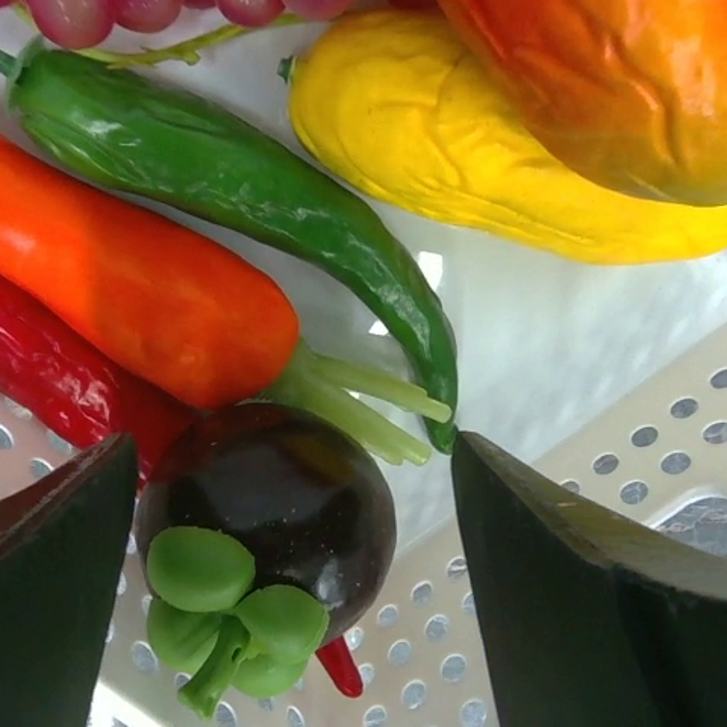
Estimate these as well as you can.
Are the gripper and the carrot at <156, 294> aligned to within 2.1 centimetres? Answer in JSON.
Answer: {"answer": false}
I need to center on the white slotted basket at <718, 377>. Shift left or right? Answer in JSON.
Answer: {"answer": "right"}
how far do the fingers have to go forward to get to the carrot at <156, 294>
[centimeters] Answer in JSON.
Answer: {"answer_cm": 3.2}
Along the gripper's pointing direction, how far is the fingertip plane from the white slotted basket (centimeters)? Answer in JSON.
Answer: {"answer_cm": 4.4}
